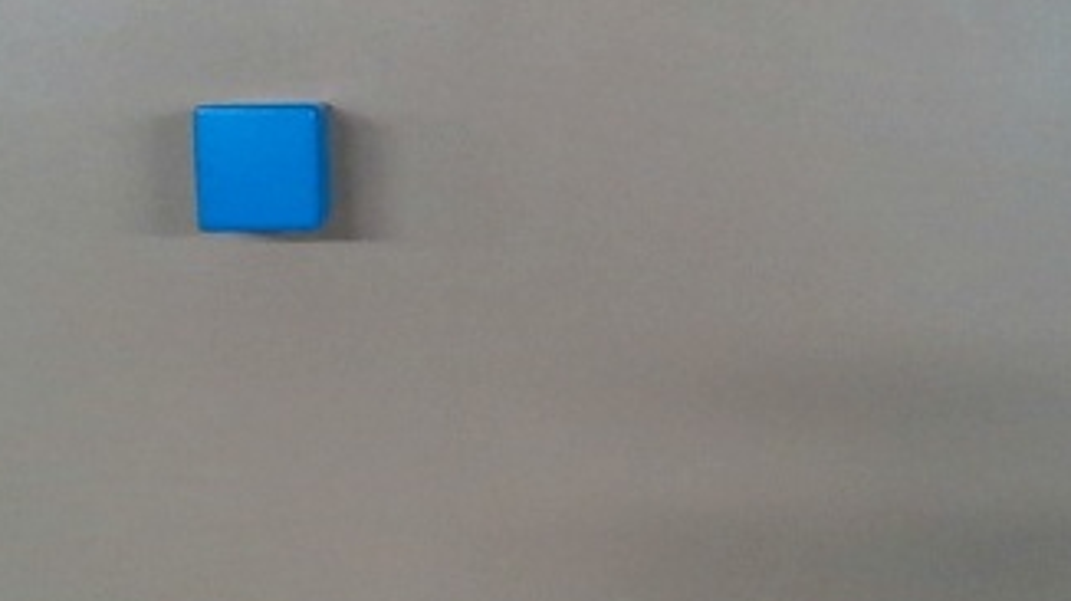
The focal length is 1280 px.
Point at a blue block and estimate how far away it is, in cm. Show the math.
Pixel: (264, 152)
Opposite edges: (195, 167), (330, 167)
Size in pixels = 330 - 195 = 135 px
True size ≈ 5.3 cm
Distance = focal length × true size / size in pixels = 1280 × 5.3 / 135 = 50.3 cm
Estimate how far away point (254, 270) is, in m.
0.561
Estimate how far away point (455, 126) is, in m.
0.550
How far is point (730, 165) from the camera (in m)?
0.553
